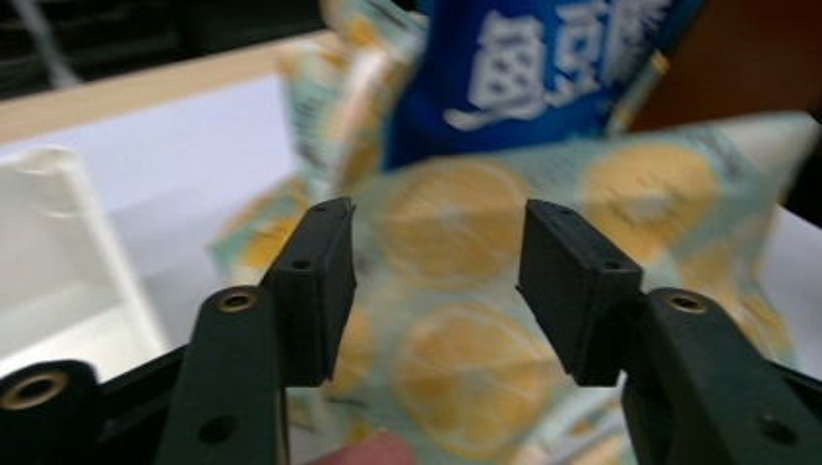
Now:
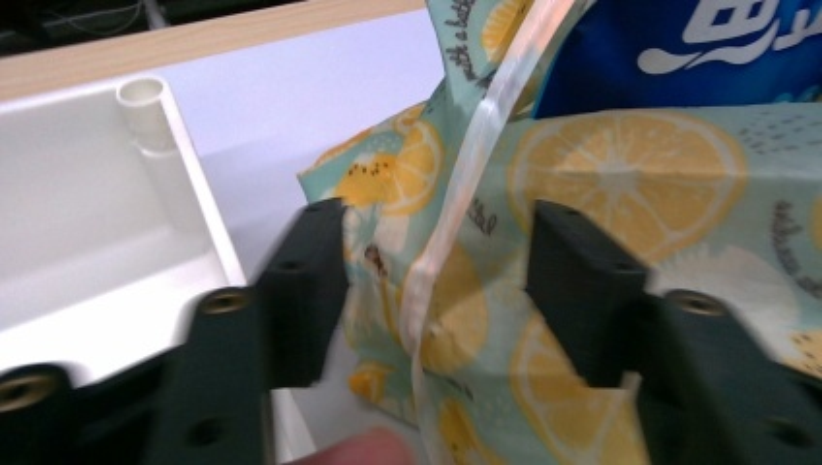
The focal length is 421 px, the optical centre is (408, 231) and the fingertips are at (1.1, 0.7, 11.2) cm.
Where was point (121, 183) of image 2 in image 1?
[27, 243]
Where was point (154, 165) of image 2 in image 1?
[56, 225]
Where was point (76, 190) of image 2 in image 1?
out of view
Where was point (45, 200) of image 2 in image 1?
out of view
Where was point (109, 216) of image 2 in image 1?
[18, 275]
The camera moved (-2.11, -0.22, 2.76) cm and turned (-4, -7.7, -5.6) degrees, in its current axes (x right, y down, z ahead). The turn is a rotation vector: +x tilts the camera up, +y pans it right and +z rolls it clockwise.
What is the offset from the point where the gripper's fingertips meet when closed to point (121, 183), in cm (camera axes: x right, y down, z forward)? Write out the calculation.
Same point in image 1: (27, 243)
Lens distortion: small
Corrected for the turn = (27, 243) rotated by (4, 7.7, 5.6) degrees = (120, 183)
Disparity in x = 120 - 121 = -1 px, too small to triangulate
Depth ≈ 18.4 cm
Right of the camera ≈ -12.7 cm
Down from the camera ≈ -2.1 cm
From the fingertips = (right, down, depth) - fingertips = (-12.7, -2.1, 18.4) - (1.1, 0.7, 11.2) = (-13.8, -2.8, 7.2) cm
Between the fingers? no
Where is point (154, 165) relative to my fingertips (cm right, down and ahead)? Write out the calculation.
Same point in image 1: (56, 225)
Lens distortion: small
Corrected for the turn = (56, 225) rotated by (4, 7.7, 5.6) degrees = (145, 169)
Disparity in x = 145 - 154 = -9 px, too small to triangulate
Depth ≈ 17.9 cm
Right of the camera = (x - centre x) * depth / focal length = (154 - 408) * 17.9 / 421 = -10.8 cm
Down from the camera = (y - centre y) * depth / focal length = (165 - 231) * 17.9 / 421 = -2.8 cm
From the fingertips = (right, down, depth) - fingertips = (-10.8, -2.8, 17.9) - (1.1, 0.7, 11.2) = (-11.9, -3.5, 6.7) cm
Between the fingers? no
